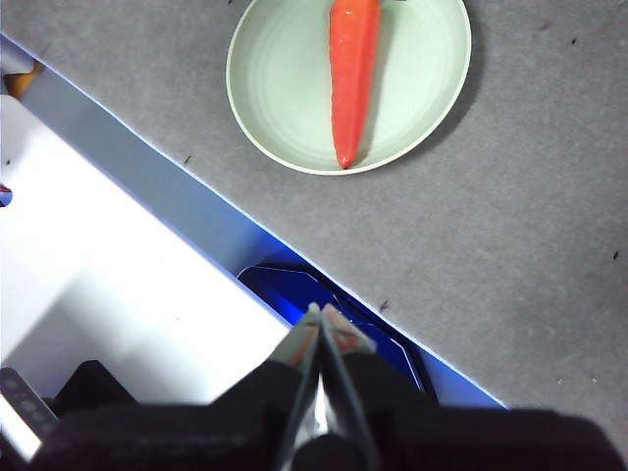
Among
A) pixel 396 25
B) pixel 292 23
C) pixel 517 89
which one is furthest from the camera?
pixel 292 23

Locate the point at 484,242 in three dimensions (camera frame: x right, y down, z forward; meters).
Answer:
(0.120, 0.006, 0.327)

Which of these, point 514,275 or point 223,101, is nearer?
point 514,275

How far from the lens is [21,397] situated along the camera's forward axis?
0.938 ft

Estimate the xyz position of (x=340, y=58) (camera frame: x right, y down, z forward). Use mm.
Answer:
(15, -137, 344)

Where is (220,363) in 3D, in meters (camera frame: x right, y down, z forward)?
(-0.082, 0.105, 0.360)

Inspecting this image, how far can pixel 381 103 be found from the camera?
0.365 metres

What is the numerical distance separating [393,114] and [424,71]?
4.2cm

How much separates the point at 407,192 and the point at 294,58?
159 millimetres

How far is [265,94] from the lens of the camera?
386mm

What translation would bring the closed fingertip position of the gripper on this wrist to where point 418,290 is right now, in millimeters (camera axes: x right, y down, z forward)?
(73, 17, 199)

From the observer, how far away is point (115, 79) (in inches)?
17.06

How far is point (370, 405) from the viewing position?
0.079 m

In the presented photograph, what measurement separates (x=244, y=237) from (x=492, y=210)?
0.931 m

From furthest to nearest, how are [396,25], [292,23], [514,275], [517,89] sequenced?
[292,23] → [396,25] → [517,89] → [514,275]

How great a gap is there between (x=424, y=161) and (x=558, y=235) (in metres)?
0.110

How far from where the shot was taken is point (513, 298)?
1.036ft

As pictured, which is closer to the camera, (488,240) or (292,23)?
(488,240)

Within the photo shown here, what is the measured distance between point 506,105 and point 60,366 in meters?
0.436

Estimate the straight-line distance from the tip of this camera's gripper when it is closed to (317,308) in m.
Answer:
0.005

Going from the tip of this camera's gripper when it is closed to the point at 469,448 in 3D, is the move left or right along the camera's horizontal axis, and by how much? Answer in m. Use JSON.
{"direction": "right", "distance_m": 0.018}

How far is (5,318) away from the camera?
0.419 metres

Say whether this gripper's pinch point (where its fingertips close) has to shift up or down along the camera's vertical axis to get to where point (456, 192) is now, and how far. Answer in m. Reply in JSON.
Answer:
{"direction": "up", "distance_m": 0.058}

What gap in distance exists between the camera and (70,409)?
0.382m

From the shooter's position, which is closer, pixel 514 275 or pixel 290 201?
pixel 514 275

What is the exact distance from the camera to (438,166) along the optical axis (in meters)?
0.346

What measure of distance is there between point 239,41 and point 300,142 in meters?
0.108
